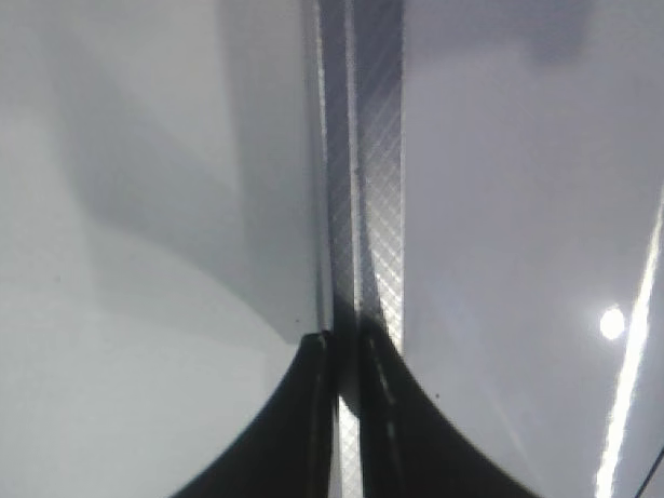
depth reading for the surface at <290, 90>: 11.3 cm.
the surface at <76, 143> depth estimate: 10.7 cm.
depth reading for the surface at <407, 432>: 8.0 cm.
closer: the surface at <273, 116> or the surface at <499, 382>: The surface at <273, 116>.
